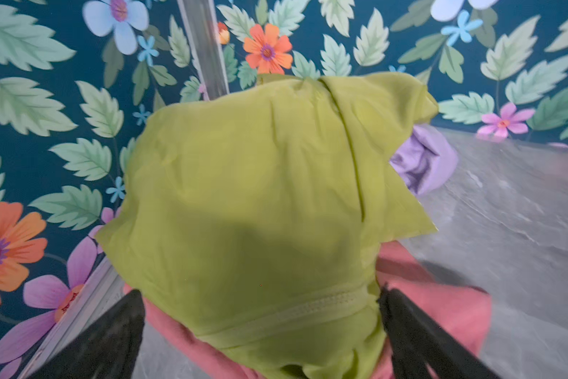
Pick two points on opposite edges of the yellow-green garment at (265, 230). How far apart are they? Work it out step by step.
Physical span ≈ 24.7 cm
Endpoints: (214, 346), (334, 77)
Apparent span = √((334 − 214)² + (346 − 77)²) = 295 px
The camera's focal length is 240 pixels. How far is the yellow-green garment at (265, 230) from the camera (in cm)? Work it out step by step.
Depth = focal length × physical span ÷ apparent span = 240 × 24.7 ÷ 295 = 20.1 cm
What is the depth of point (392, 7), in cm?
31.4
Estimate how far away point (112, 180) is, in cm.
32.4
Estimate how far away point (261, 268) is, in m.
0.172
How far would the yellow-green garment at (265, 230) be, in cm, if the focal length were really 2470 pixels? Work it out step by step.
Depth = focal length × physical span ÷ apparent span = 2470 × 24.7 ÷ 295 = 206.8 cm
